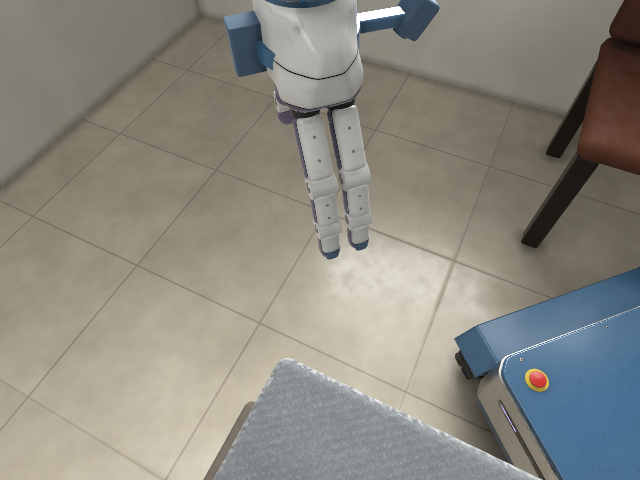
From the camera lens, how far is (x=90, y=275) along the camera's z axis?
4.510 ft

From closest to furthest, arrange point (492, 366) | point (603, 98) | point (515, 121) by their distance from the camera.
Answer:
point (492, 366) < point (603, 98) < point (515, 121)

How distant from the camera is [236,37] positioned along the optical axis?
0.245m

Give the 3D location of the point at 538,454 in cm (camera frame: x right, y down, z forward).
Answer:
(43.3, 42.5, 86.9)

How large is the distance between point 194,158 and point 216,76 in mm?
495

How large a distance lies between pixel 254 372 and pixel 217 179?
72.7 centimetres

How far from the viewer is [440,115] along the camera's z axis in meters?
1.771

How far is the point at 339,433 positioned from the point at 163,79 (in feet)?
6.150

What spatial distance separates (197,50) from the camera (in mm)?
2035

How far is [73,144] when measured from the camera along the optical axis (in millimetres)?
1699

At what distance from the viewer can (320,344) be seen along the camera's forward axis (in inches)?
48.91

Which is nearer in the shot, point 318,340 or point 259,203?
point 318,340

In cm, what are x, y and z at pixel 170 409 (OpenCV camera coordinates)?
(-39.1, 44.3, 114.8)

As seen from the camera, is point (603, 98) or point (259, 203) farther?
point (259, 203)

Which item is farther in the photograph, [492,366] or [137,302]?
[137,302]

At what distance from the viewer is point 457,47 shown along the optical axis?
5.721 ft

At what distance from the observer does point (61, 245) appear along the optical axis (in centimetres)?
143.9

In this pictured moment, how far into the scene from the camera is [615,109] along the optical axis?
3.645 ft

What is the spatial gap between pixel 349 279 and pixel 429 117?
2.676 feet

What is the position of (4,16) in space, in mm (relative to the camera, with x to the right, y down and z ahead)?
(-994, -704, 1383)

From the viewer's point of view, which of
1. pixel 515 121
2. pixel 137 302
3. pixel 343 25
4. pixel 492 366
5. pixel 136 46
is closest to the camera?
pixel 343 25

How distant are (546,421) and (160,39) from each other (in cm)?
208.3

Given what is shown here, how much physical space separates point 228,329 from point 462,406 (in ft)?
2.204
